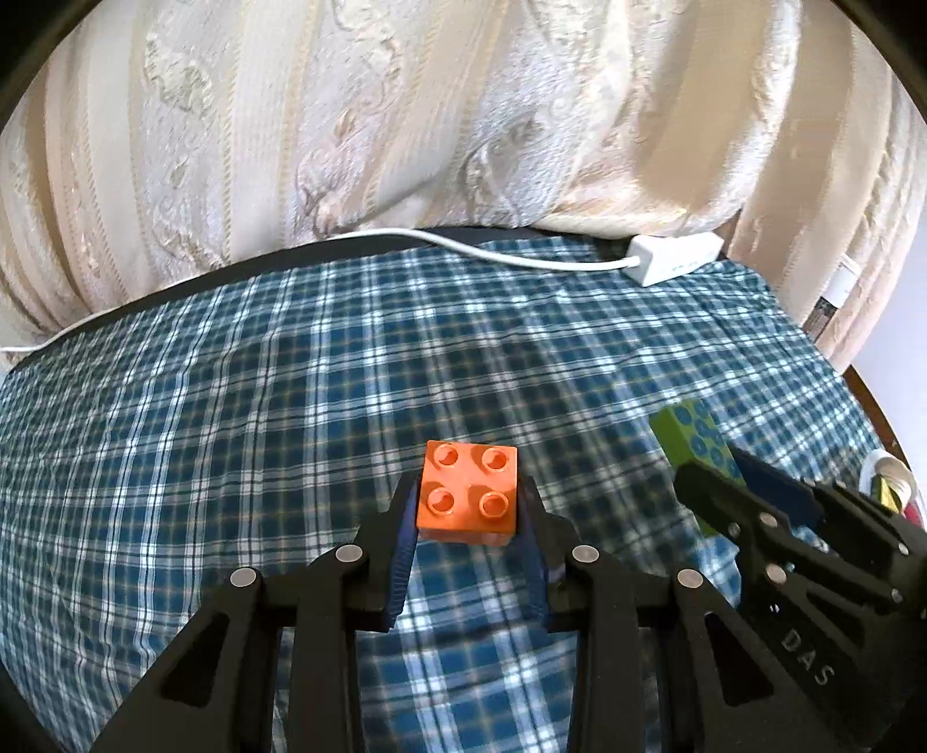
Prompt: If a vertical crop line were drawn between the orange brick at pixel (468, 482) and the power strip at pixel (664, 257), which side, right or left, should you keep to retain the power strip at pixel (664, 257)?
Response: right

Prompt: Panning a tight window horizontally from the power strip at pixel (664, 257) toward the orange brick at pixel (468, 482): is that a pan to the right or left?
Response: left

Prompt: With y measured upward from the image's bottom edge, is the y of the power strip at pixel (664, 257) greater than the y of the orange brick at pixel (468, 482)?
Response: yes

Prompt: Suppose a laser rangefinder on the camera measures both. Which reflection returns sooner, the power strip at pixel (664, 257) or the orange brick at pixel (468, 482)?
Response: the orange brick

Prompt: If the checked cloth at pixel (188, 440) were knocked straight sideways toward the farther of the photo's left and right edges, which edge would it head for, right or left?
Response: right

